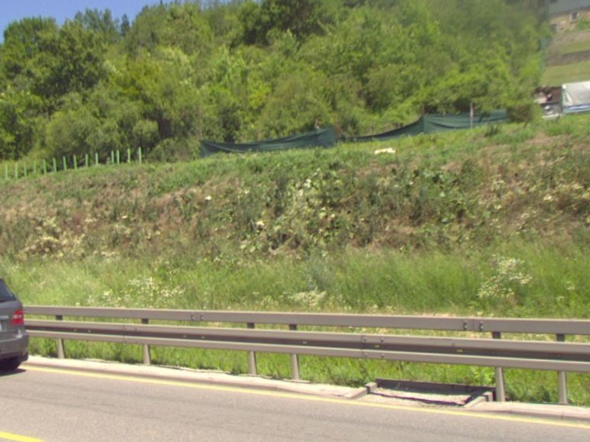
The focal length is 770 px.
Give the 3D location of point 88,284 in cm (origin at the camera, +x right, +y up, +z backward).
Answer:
(-662, -196, -2429)

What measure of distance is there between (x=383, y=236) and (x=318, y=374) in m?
14.2

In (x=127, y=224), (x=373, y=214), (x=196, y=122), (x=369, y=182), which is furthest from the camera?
(x=196, y=122)

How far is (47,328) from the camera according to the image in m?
10.1

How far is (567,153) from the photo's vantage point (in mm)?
26182

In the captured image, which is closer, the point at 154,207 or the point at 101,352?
the point at 101,352

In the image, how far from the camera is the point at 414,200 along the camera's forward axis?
25.3m

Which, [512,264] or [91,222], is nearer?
[512,264]

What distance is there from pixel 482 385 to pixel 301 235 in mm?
15844

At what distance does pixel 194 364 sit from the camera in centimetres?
1257

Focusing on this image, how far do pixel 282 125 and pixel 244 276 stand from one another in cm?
3102

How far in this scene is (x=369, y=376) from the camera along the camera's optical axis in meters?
10.6

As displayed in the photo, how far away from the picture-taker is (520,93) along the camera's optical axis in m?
50.1

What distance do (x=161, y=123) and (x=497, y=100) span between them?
20.3m

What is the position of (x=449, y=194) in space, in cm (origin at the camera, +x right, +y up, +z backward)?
(463, 77, -2585)

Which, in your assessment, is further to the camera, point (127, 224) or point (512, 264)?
point (127, 224)

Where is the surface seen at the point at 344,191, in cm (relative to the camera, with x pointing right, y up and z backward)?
(155, 97, -2705)

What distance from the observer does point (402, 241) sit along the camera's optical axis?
2457cm

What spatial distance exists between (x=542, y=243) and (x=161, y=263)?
11.9 metres

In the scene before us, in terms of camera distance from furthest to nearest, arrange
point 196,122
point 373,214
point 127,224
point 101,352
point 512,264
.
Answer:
point 196,122 → point 127,224 → point 373,214 → point 512,264 → point 101,352

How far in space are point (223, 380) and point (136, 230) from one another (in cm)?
1980

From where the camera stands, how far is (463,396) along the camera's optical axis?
9.76 m

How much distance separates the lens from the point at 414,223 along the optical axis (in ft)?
83.3
